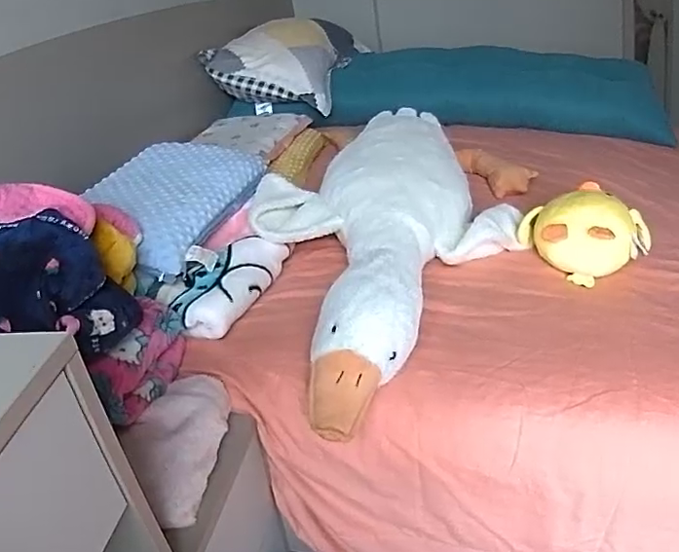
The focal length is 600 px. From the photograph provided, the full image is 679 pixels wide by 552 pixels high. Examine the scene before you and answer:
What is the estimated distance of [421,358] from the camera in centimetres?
78.5

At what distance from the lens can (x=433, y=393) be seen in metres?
0.748

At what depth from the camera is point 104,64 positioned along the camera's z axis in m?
1.260

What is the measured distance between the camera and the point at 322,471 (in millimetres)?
788

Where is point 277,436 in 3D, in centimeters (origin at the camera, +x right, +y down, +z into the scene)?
(-8.3, 21.4, 77.9)

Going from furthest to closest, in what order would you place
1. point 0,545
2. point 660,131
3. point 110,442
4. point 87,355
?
point 660,131 → point 87,355 → point 110,442 → point 0,545

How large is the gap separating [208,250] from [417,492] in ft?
1.650

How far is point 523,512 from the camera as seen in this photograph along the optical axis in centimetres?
75.3

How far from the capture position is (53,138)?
107.8cm

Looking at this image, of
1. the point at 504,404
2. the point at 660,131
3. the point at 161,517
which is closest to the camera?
the point at 161,517

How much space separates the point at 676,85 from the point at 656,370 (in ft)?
11.516

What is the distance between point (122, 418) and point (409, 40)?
248.6 cm

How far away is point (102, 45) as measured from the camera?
125.1 centimetres

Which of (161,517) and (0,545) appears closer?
(0,545)

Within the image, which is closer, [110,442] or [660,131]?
[110,442]

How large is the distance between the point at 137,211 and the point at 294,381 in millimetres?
388

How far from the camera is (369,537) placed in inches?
32.72

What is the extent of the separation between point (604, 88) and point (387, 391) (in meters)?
1.425

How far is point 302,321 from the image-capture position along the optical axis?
0.878 meters

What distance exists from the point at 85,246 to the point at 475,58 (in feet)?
4.969

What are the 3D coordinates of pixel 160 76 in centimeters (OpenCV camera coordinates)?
(-45.9, -55.8, 150.7)

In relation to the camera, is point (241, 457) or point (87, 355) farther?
point (241, 457)

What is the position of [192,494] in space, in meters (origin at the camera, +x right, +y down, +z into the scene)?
(-0.172, 0.251, 0.650)
